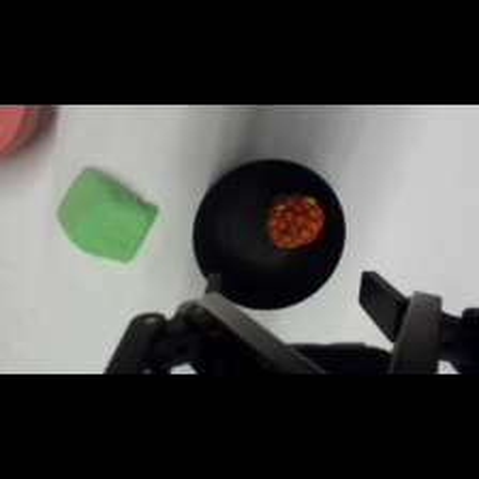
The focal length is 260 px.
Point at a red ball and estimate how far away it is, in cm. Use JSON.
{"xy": [296, 221], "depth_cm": 30.5}
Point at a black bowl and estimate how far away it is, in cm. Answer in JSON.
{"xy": [229, 268], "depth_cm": 33.8}
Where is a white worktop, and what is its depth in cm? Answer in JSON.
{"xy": [428, 172], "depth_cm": 35.5}
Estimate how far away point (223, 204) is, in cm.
32.3
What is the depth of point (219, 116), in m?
0.31
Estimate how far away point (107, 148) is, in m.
0.31
